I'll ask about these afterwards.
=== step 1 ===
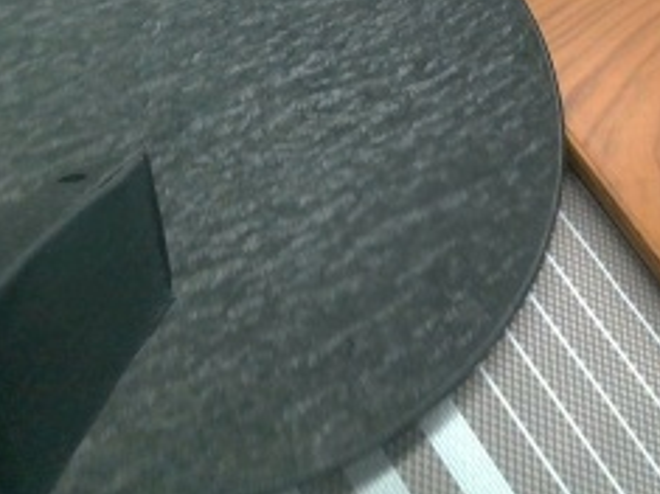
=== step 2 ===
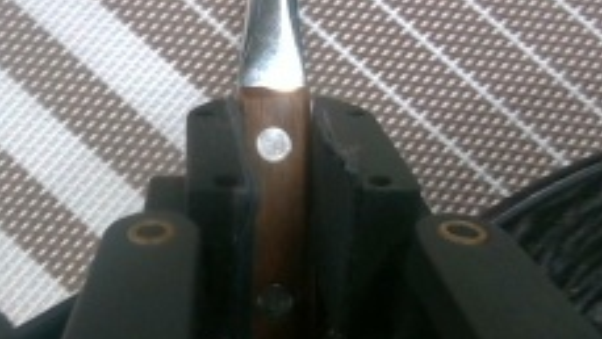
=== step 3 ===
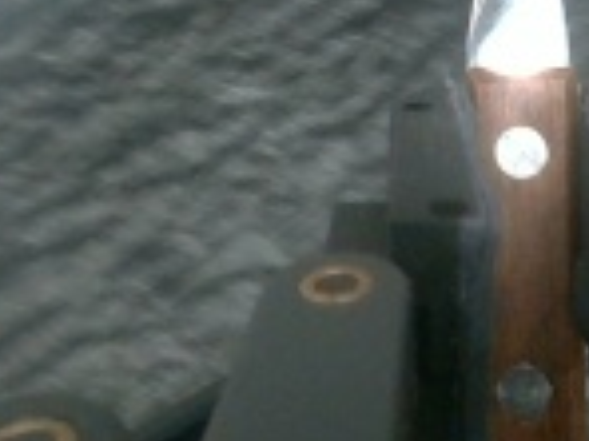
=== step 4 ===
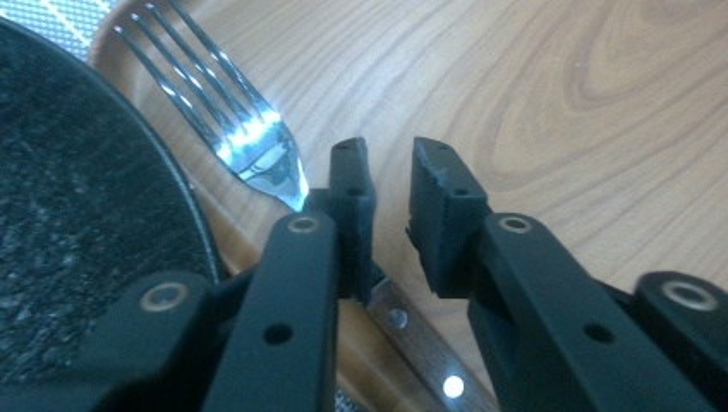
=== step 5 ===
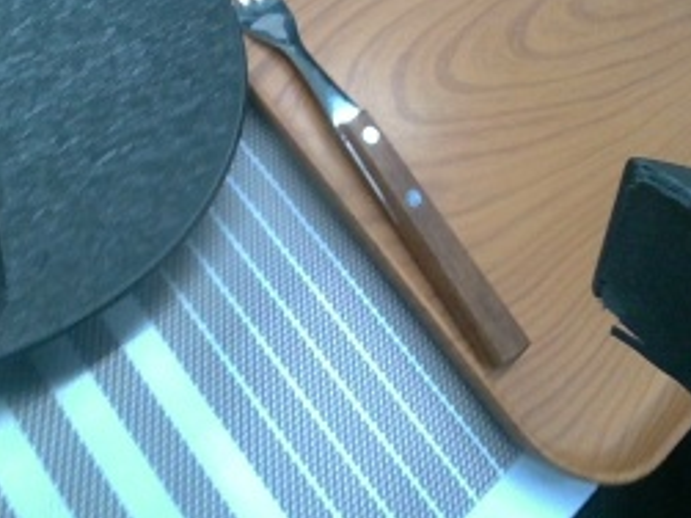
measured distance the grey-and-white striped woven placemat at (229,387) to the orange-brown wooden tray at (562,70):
202 millimeters
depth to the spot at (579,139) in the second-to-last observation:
134 millimeters
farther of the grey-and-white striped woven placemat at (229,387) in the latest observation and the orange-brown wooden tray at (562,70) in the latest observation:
the orange-brown wooden tray
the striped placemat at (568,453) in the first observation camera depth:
158 millimeters
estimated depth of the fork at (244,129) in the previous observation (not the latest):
123 millimeters
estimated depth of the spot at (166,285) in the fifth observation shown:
181 millimeters
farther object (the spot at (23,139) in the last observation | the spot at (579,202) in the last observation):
the spot at (579,202) in the last observation
